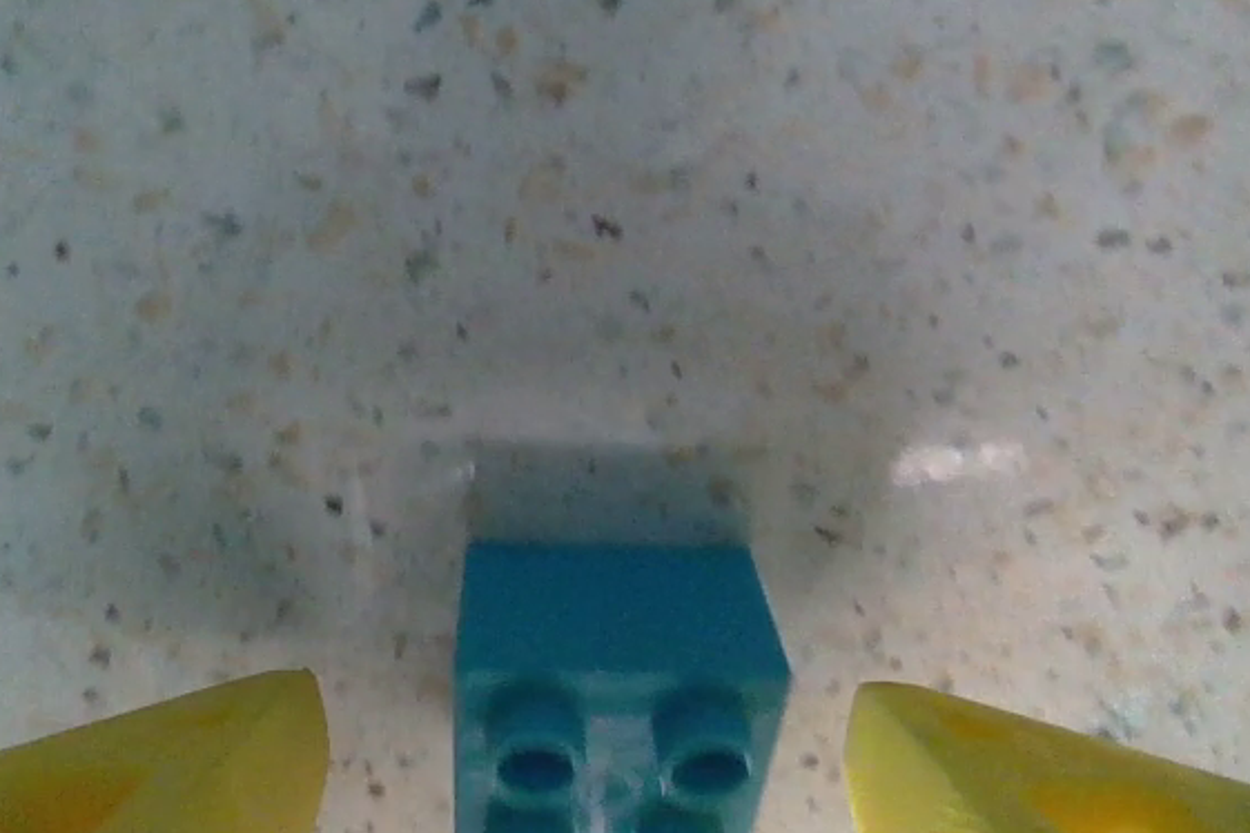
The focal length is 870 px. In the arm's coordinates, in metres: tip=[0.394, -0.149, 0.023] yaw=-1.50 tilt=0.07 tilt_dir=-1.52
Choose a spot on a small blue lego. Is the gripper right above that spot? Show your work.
Small blue lego: at (620, 720)
Where the gripper would land: (584, 724)
Gap right in the picture ≈ 0.003 m
Gap up in the picture ≈ 0.008 m
Picture right, in the arm's axes = (cos(yaw), sin(yaw)) = (cos(-1.50), sin(-1.50)) = (0.071, -0.997)
Picture up, in the arm's axes = (-sin(yaw), cos(yaw)) = (0.997, 0.071)
Move = gap right × picture right + gap up × picture up = 0.003 × (0.071, -0.997) + 0.008 × (0.997, 0.071) = (0.008, -0.002) m
Goal = tip + move = (0.394, -0.149) + (0.008, -0.002) = (0.402, -0.151) m
Length of the move = √(0.008² + (-0.002)²) = 0.008 m
Lined up (within 0.02 m)? 0.008 < 0.02, so yes
